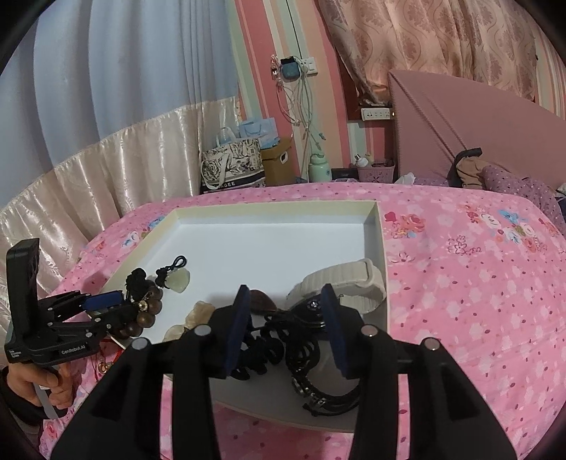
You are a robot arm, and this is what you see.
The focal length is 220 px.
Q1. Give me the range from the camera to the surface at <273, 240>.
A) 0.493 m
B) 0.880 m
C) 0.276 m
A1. C) 0.276 m

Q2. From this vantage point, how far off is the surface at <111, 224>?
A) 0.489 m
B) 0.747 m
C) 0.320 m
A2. A) 0.489 m

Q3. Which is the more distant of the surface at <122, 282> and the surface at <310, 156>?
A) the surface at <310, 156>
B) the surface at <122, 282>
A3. A) the surface at <310, 156>

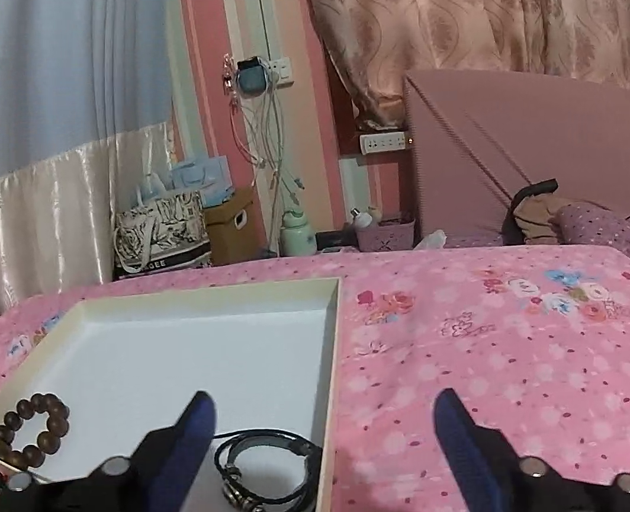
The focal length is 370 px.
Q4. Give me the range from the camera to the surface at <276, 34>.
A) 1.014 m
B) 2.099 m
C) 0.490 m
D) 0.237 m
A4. A) 1.014 m

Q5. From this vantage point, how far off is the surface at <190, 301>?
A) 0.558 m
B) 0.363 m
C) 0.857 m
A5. B) 0.363 m

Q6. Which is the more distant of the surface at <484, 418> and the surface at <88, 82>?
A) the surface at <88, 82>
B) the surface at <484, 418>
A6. A) the surface at <88, 82>

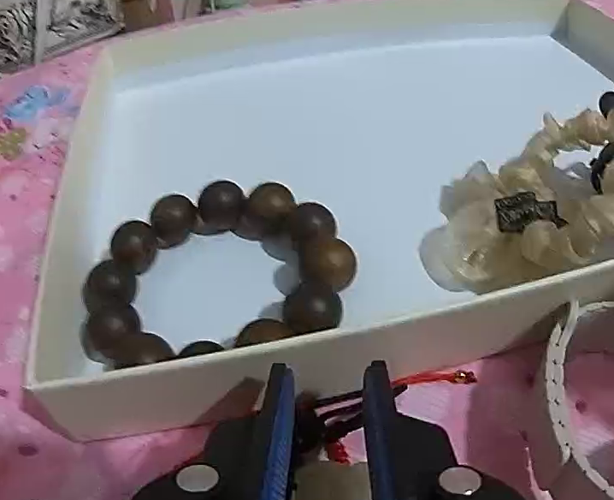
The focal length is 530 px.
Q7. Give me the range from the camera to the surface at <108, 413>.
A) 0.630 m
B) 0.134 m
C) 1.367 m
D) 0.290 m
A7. B) 0.134 m

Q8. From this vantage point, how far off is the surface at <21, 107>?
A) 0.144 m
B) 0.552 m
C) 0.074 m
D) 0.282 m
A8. D) 0.282 m

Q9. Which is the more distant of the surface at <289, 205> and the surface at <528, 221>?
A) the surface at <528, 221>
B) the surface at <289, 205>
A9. B) the surface at <289, 205>

